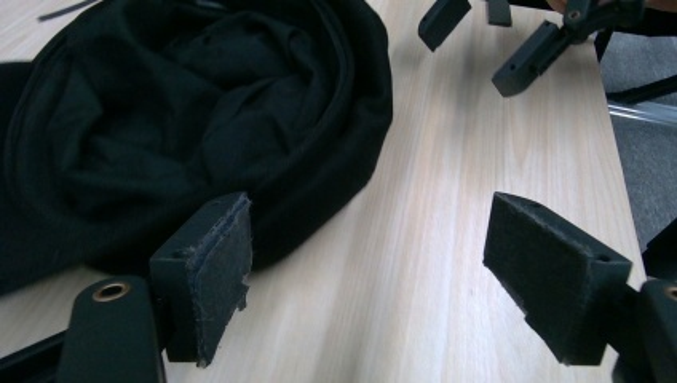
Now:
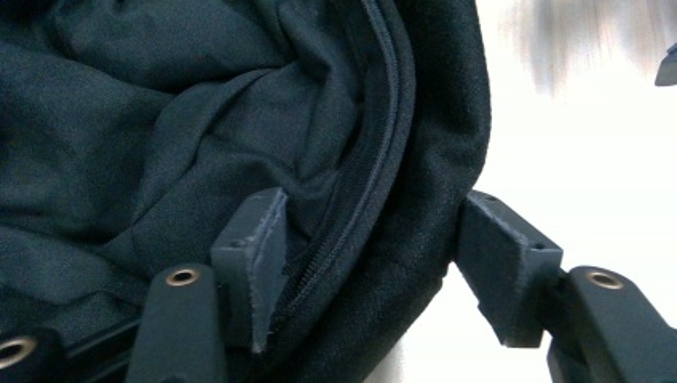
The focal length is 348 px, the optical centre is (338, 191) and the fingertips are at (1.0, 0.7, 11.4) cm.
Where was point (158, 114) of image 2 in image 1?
[217, 100]
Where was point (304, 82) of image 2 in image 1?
[300, 83]
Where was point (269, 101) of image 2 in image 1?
[280, 92]
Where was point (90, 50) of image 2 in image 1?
[187, 63]
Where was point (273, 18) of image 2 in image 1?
[286, 50]
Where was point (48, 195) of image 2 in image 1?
[152, 139]
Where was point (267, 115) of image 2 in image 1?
[278, 99]
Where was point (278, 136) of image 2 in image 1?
[284, 109]
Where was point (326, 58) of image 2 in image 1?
[312, 68]
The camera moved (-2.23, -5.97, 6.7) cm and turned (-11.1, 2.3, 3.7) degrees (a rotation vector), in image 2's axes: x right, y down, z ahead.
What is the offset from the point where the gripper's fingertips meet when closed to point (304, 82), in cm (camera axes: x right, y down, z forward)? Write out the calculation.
Same point in image 1: (300, 83)
Lens distortion: small
Corrected for the turn = (300, 83) rotated by (11.1, -2.3, -3.7) degrees = (272, 6)
Parallax in y = 6 − 82 = -76 px
Pixels from centre = 6 − 191 = -185 px
Depth = (focal length × move down − pixels from centre × move ahead) / parallax = (348 × (-5.97) − (-185) × 6.7) / (-76) = (-2077.56 − (-1239.5)) / (-76) = -838.06 / (-76) = 11.0 cm
Right of the camera = (x − centre x) × depth / focal length = (304 − 338) × 11.0 / 348 = -1.1 cm
Down from the camera = (y − centre y) × depth / focal length = (82 − 191) × 11.0 / 348 = -3.4 cm
Offset = (right, down, depth) − fingertips = (-1.1, -3.4, 11.0) − (1.0, 0.7, 11.4) = (-2.1, -4.1, -0.4) cm
Between the fingers? no
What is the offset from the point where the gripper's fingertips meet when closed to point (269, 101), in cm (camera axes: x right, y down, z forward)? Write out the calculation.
Same point in image 1: (280, 92)
Lens distortion: small
Corrected for the turn = (280, 92) rotated by (11.1, -2.3, -3.7) degrees = (251, 18)
Parallax in y = 18 − 101 = -83 px
Pixels from centre = 18 − 191 = -173 px
Depth = (focal length × move down − pixels from centre × move ahead) / parallax = (348 × (-5.97) − (-173) × 6.7) / (-83) = (-2077.56 − (-1159.1)) / (-83) = -918.46 / (-83) = 11.1 cm
Right of the camera = (x − centre x) × depth / focal length = (269 − 338) × 11.1 / 348 = -2.2 cm
Down from the camera = (y − centre y) × depth / focal length = (101 − 191) × 11.1 / 348 = -2.9 cm
Offset = (right, down, depth) − fingertips = (-2.2, -2.9, 11.1) − (1.0, 0.7, 11.4) = (-3.2, -3.6, -0.3) cm
Between the fingers? no
